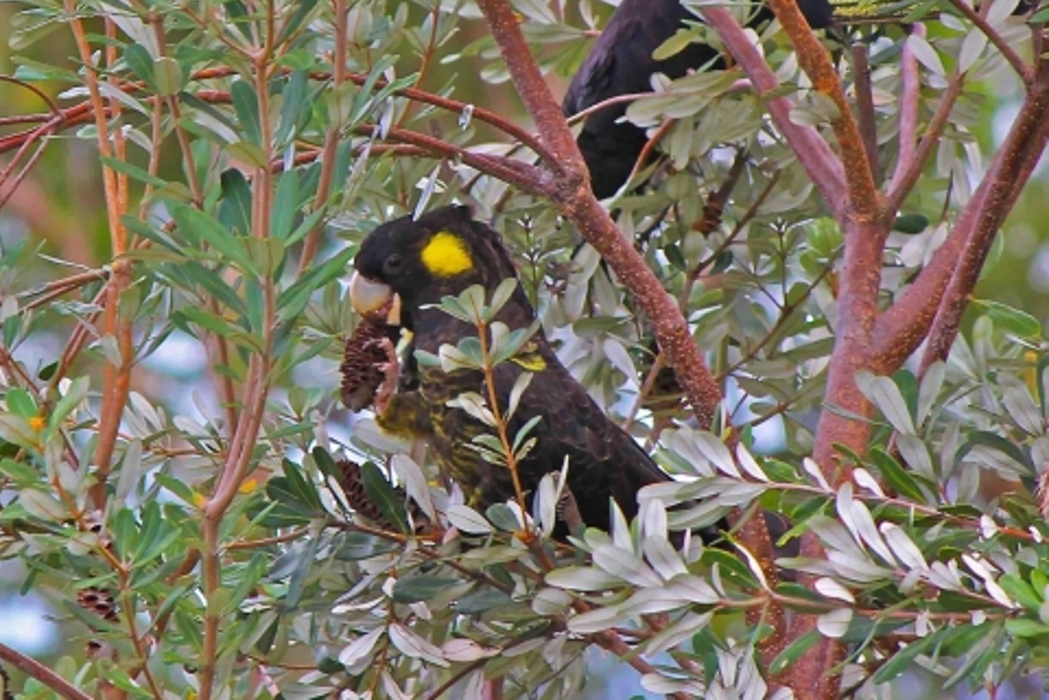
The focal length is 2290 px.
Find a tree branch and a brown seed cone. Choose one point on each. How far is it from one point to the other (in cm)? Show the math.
Tree branch: pixel (761, 82), depth ~ 192.8 cm
Brown seed cone: pixel (366, 364), depth ~ 196.8 cm
Gap across the image ~ 41.0 cm
Depth gap = 196.8 - 192.8 = 4.0 cm
Distance = sqrt(gap across the image**2 + depth gap**2) = sqrt(41.0**2 + 4.0**2) = 41.2 cm
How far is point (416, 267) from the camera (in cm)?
213.9
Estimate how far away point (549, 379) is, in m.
2.029
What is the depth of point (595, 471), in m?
2.005
